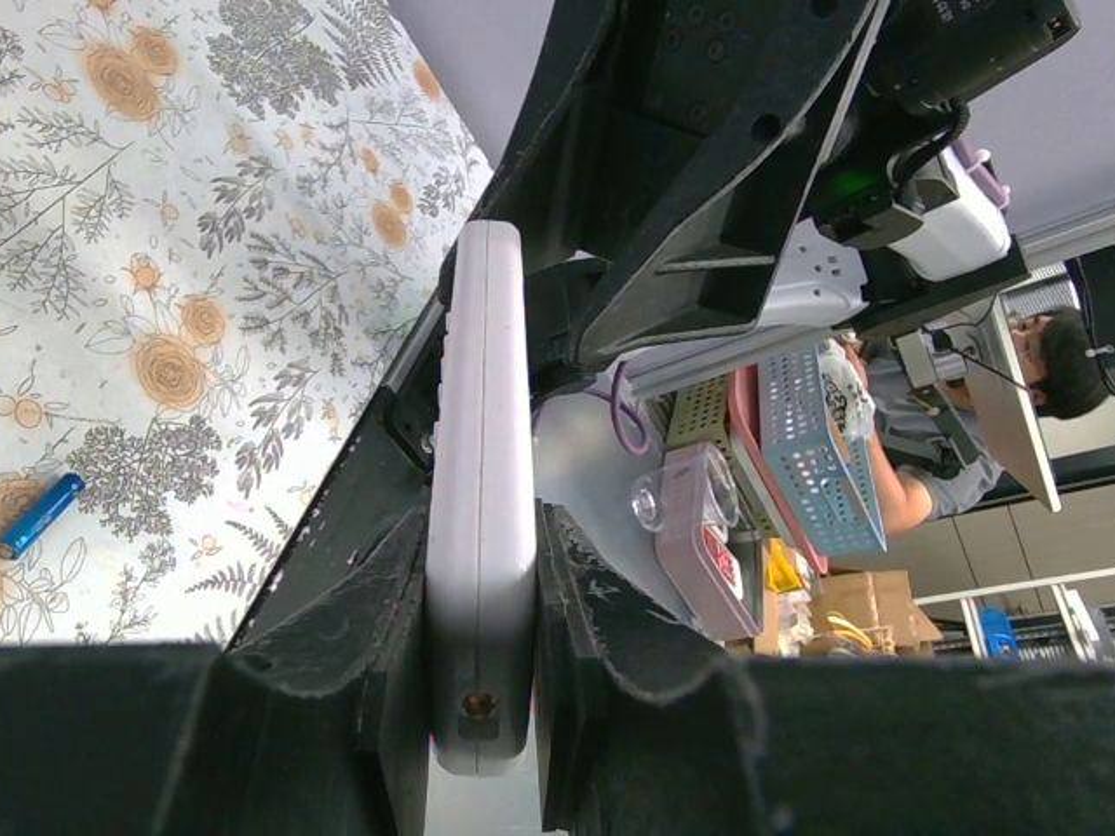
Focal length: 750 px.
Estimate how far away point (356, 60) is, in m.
0.63
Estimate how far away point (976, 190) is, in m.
0.43
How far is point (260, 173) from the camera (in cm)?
48.9
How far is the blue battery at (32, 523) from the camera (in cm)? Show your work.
Real span: about 4.1 cm
Edge pixels: (2, 554), (78, 478)
Span in the image = sqrt((78 - 2)^2 + (554 - 478)^2) = 107 px
Depth = focal length * real span / span in the image = 750 * 4.1 / 107 = 28.7 cm
